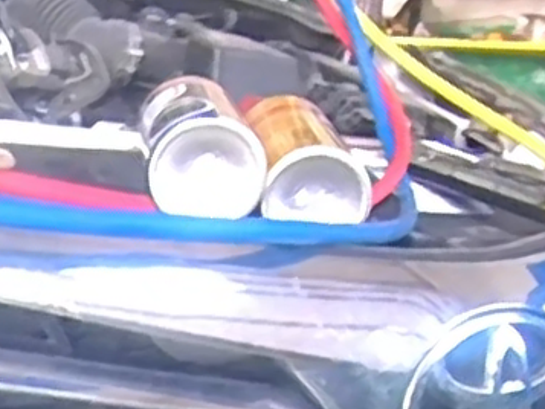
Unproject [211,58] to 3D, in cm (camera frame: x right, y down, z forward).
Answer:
(-7.2, -17.2, 111.4)

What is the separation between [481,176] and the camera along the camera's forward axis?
813mm

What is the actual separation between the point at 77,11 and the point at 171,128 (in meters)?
0.725

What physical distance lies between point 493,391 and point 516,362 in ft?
0.071

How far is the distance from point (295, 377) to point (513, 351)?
0.399ft

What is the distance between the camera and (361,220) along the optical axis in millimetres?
486

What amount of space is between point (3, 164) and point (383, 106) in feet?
1.094

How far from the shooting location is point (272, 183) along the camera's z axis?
1.547ft

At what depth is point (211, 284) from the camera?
449 millimetres

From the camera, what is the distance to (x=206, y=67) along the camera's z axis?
3.689ft

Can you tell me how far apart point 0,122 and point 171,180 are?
18.4 centimetres

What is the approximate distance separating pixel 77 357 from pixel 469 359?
0.618 ft

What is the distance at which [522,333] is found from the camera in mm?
477

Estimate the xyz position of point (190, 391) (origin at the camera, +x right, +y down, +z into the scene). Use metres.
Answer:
(-0.035, 0.079, 0.402)

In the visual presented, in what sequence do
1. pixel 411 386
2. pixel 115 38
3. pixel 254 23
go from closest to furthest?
pixel 411 386 → pixel 115 38 → pixel 254 23

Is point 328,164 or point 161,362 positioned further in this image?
point 328,164

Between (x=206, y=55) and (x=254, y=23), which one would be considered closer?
(x=206, y=55)

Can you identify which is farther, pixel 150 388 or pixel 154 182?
pixel 154 182

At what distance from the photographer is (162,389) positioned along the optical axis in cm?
39.6

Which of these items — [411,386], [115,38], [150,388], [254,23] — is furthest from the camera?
[254,23]

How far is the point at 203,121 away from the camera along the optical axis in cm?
44.3

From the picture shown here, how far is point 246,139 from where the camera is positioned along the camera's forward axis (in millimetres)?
447

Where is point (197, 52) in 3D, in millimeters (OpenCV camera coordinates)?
(-89, -181, 1122)
